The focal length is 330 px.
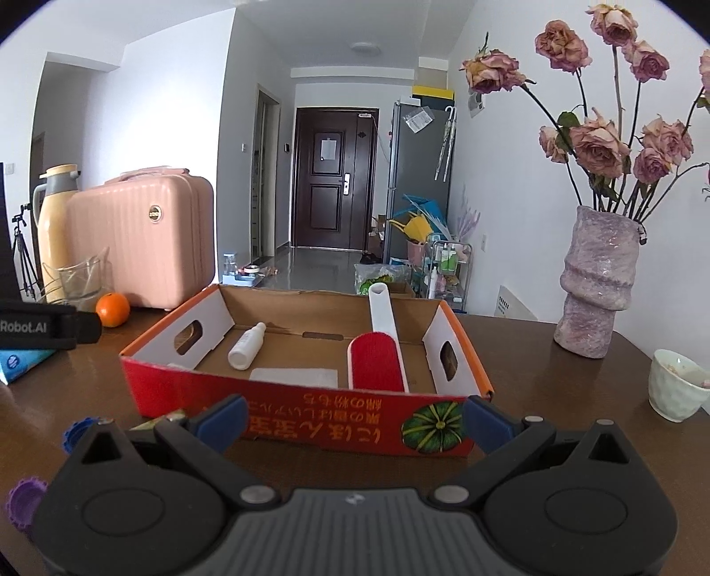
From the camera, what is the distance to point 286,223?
453.8cm

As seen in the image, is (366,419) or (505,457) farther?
(366,419)

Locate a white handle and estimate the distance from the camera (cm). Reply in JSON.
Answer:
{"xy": [383, 314], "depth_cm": 39.0}

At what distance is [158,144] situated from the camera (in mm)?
2277

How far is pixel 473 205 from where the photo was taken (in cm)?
199.8

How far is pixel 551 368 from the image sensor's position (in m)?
0.422

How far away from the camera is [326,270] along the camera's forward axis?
12.551 feet

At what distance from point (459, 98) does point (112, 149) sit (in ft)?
10.846

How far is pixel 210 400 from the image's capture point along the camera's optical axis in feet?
0.826

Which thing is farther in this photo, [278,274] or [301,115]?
[301,115]

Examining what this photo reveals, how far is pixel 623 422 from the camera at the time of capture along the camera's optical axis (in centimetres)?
29.5

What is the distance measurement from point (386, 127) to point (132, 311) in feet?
14.582

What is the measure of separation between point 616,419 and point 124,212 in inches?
30.91

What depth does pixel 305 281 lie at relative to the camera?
339.3 cm

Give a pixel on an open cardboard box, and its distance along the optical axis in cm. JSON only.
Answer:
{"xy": [311, 416], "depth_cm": 25.1}

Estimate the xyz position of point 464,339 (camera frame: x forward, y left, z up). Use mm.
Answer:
(331, -112, -20)

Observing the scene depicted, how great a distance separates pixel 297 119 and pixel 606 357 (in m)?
4.819

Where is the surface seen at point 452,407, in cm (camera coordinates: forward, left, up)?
(24.0, -7.4, -6.7)

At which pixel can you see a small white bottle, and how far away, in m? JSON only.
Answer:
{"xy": [246, 344], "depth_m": 0.378}

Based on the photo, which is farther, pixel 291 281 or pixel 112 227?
pixel 291 281
